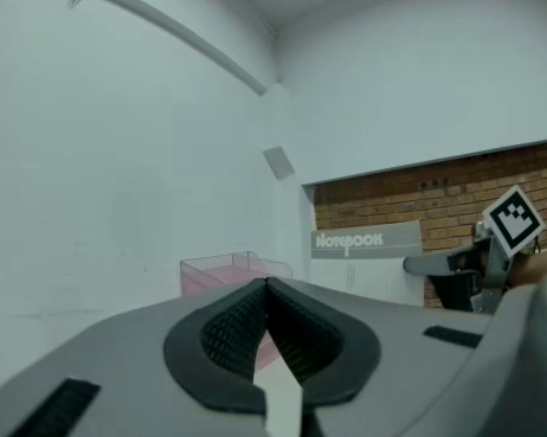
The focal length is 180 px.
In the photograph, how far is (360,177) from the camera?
41.46 inches

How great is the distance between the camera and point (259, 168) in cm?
102.7

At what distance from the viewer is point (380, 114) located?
0.827 meters

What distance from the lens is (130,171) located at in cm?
47.1

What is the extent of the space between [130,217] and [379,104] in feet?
4.264

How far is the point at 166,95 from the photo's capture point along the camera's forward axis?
54.9 cm

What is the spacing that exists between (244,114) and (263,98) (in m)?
0.289

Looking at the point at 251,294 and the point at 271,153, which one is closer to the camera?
the point at 251,294

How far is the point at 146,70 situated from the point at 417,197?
146.8 centimetres

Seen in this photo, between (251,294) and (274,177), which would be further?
(274,177)

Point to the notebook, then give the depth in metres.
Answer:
(365, 239), 0.298 metres

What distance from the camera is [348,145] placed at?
3.085 feet

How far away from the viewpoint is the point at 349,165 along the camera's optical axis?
0.946m

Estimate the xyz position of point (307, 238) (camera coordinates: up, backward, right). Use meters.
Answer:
(-0.130, -1.134, 0.215)

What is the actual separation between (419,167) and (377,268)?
3.167ft

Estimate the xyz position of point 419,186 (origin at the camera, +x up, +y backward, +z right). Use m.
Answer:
(0.162, -0.857, 0.842)

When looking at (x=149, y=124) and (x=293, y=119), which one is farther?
(x=293, y=119)

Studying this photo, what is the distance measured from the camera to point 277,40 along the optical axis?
117.7 cm
